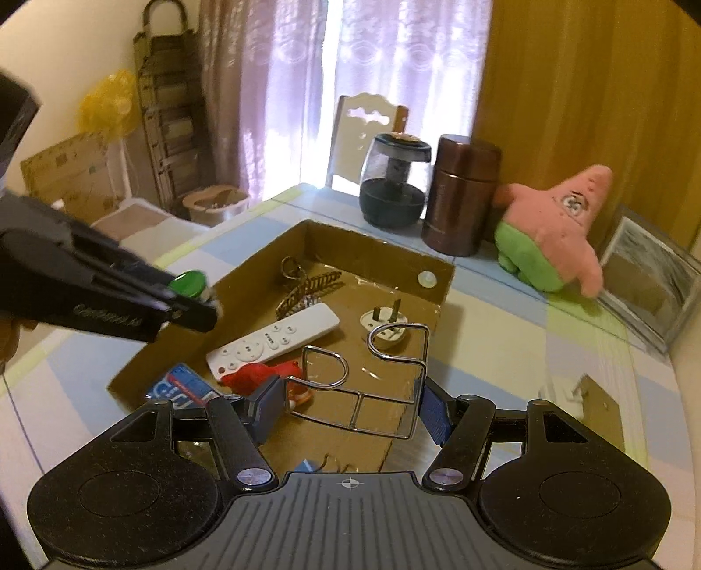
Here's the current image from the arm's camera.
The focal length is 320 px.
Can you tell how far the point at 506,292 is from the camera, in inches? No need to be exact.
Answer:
18 inches
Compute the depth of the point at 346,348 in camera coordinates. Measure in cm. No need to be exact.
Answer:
35 centimetres
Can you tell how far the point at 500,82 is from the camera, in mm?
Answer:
424 millimetres
